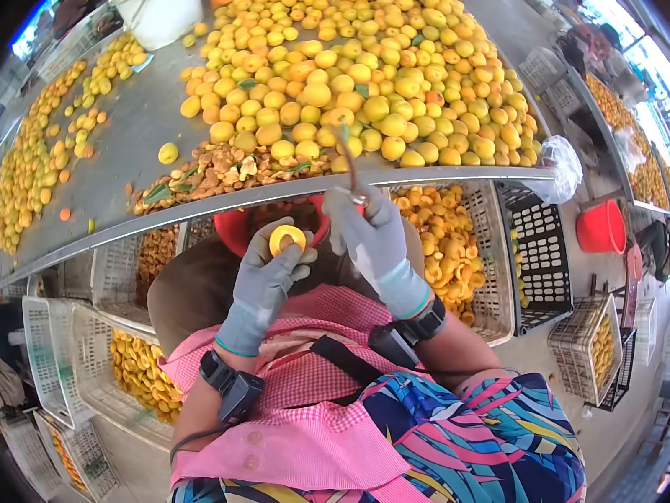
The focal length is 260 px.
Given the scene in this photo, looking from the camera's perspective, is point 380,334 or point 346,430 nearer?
point 346,430

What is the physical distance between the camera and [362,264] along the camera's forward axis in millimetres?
244

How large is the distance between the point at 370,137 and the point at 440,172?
0.467 ft

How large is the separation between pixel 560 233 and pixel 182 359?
112.8 centimetres

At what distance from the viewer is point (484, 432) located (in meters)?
0.163

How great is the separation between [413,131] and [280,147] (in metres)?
0.254

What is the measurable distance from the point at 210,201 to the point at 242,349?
251 millimetres

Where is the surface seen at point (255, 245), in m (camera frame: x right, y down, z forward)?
(-0.101, -0.008, 0.316)

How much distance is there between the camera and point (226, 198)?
15.44 inches

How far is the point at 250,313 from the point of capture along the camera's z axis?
0.282 m

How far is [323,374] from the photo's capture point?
1.003 feet

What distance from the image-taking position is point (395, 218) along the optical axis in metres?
0.251

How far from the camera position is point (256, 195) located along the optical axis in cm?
39.5

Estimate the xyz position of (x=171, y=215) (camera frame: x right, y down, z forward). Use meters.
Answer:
(-0.290, -0.066, 0.389)

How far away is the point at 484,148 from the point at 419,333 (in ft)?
1.311

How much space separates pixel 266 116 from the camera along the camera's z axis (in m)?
0.424

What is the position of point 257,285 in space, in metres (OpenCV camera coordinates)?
(-0.089, 0.039, 0.286)

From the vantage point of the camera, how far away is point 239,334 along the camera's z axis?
270mm

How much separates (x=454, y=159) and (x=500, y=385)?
40.5 centimetres
